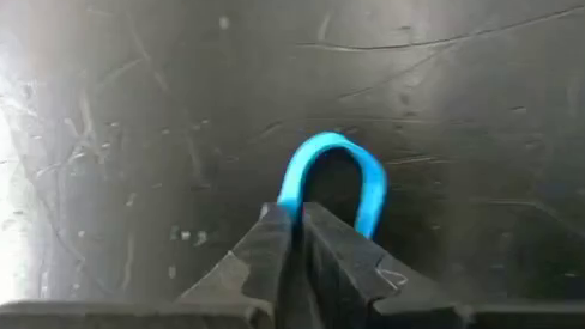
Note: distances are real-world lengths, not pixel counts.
The straight-line distance between the spot at pixel (158,66) and the spot at pixel (502,134) is 3 inches.
The depth at the spot at pixel (158,66) is 4 inches.
Measured in 3D, the distance from the spot at pixel (23,92) to the spot at pixel (378,119) is 4 inches.
The depth of the spot at pixel (502,134) is 4 inches.
From where the picture was taken, the spot at pixel (378,119) is about 4 inches away.
From the lens, the spot at pixel (100,214) is about 4 inches away.
